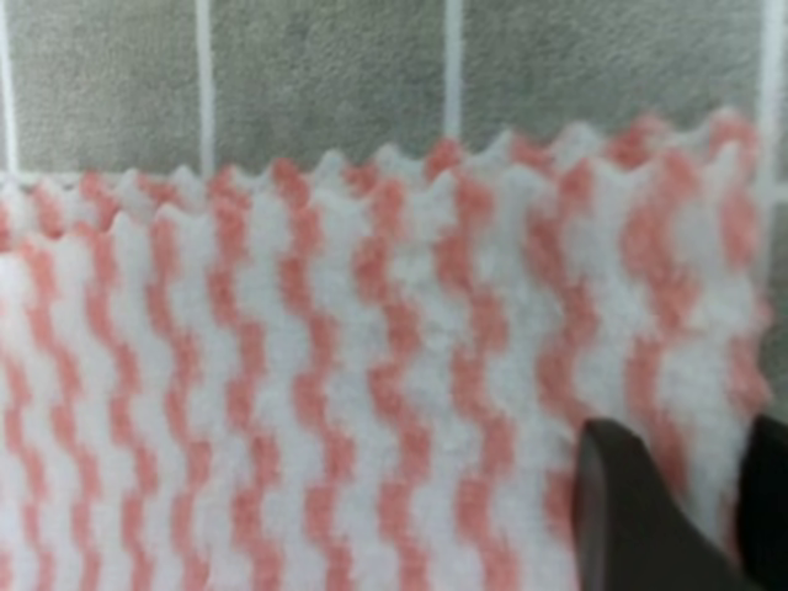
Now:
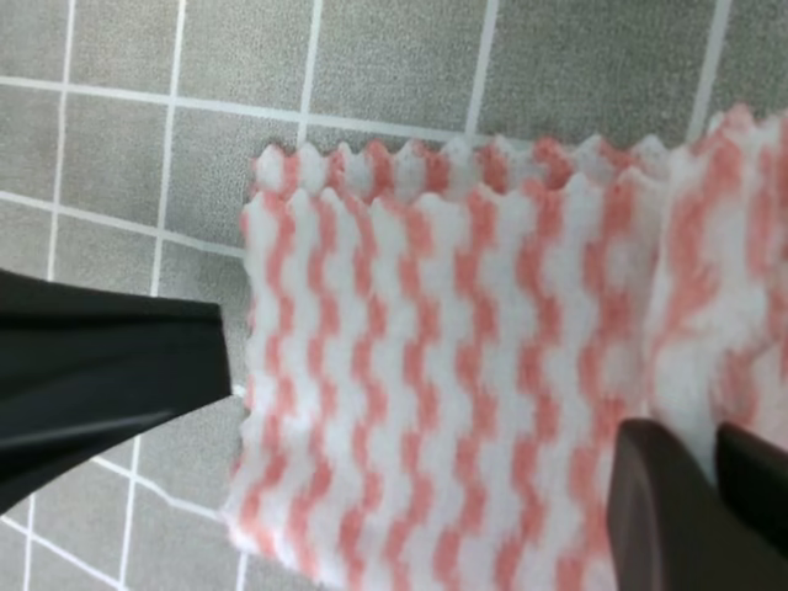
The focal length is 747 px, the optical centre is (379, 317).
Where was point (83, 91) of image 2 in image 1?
out of view
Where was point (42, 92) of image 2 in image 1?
out of view
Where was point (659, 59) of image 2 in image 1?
[162, 76]
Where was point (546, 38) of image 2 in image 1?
[59, 65]
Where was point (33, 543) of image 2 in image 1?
out of view
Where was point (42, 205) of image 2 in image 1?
out of view
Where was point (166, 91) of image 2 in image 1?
out of view
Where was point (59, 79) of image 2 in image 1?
out of view
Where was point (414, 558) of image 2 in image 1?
out of view
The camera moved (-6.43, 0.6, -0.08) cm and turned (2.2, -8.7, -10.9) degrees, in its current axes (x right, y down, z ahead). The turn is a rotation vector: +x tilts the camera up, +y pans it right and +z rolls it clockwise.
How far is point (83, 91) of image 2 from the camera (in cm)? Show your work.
Same point in image 1: out of view, so can't triangulate
Estimated depth ≈ 23.1 cm
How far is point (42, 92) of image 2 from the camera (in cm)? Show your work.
Same point in image 1: out of view, so can't triangulate
Estimated depth ≈ 24.0 cm
